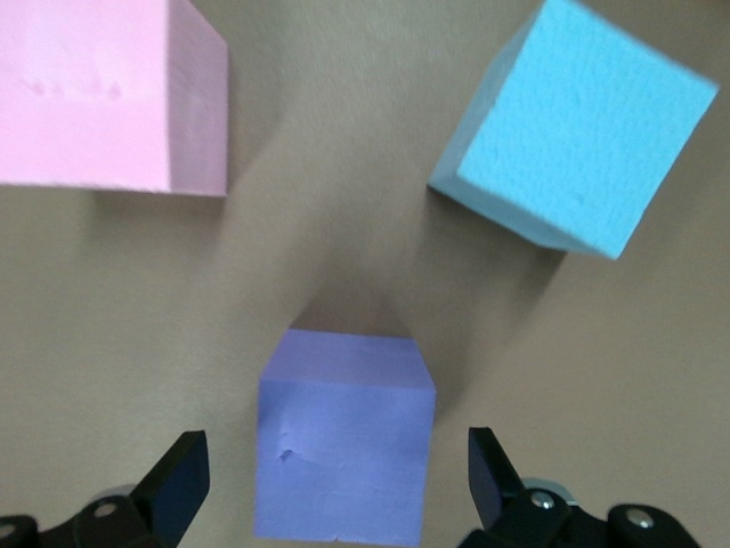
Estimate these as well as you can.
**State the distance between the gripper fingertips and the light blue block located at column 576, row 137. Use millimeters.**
Close to 129 millimeters.

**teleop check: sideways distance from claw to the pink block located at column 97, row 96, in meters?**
My estimate is 0.071 meters to the left.

